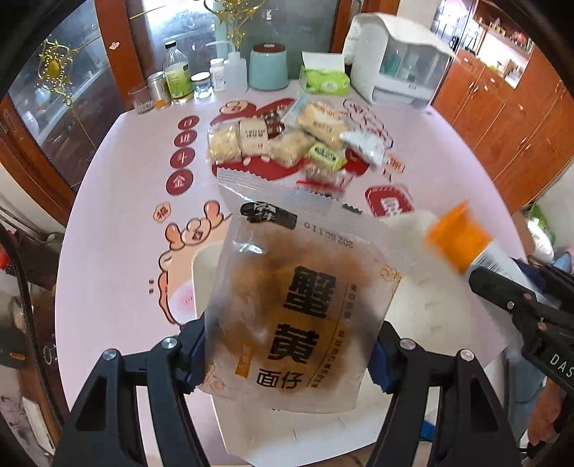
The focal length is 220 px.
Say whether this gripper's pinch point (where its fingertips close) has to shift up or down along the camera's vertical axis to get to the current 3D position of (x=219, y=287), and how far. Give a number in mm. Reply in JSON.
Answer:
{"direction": "up", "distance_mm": 18}

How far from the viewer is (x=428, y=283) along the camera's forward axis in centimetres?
27.6

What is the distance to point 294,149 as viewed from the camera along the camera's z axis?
368mm

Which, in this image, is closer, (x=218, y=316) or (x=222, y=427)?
(x=218, y=316)

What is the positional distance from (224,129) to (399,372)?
45.0cm

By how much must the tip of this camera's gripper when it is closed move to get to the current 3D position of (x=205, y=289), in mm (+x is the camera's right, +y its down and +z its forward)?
(-85, 15, 92)

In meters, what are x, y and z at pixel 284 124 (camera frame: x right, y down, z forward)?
(-0.002, -0.225, 0.377)

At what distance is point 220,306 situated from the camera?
78 mm

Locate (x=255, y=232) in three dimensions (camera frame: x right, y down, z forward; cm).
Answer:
(-1.2, -0.4, 8.5)

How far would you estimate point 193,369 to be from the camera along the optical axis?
0.07 meters

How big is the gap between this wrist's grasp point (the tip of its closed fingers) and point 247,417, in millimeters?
199

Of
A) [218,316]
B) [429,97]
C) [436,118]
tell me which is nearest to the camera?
[218,316]

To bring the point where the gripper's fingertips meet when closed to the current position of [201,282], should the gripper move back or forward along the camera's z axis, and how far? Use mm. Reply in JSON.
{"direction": "forward", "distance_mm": 85}

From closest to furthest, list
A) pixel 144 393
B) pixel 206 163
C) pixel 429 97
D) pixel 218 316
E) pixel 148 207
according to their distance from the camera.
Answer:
pixel 218 316
pixel 144 393
pixel 148 207
pixel 206 163
pixel 429 97

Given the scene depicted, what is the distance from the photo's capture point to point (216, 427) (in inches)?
7.94

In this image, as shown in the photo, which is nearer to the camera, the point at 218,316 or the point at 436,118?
the point at 218,316

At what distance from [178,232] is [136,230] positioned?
0.09 meters

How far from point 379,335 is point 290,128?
40.3cm

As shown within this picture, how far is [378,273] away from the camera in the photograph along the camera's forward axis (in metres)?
0.09

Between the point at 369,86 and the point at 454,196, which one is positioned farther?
the point at 369,86

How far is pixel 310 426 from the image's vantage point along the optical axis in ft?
0.67

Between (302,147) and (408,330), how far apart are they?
0.35m

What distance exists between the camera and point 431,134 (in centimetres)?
48.9

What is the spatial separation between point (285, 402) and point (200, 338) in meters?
0.04

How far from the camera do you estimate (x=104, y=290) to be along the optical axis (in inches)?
10.43

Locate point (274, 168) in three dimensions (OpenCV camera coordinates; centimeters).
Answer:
(-1.9, -13.3, 37.6)
